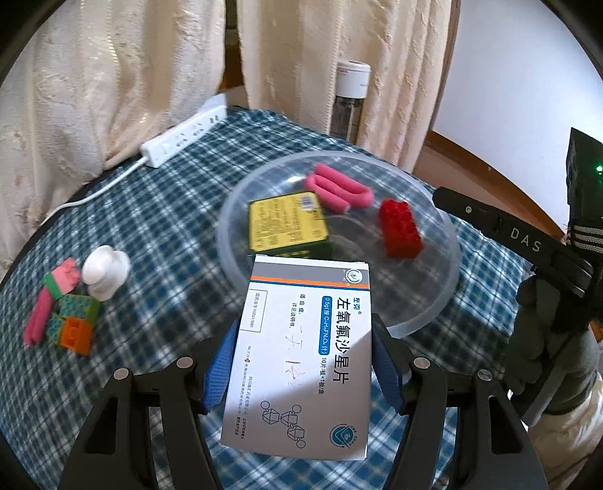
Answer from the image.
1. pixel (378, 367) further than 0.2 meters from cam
no
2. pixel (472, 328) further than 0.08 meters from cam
yes
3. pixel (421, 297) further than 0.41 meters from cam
no
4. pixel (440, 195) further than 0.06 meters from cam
yes
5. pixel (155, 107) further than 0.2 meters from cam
yes
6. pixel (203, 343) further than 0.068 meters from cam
yes
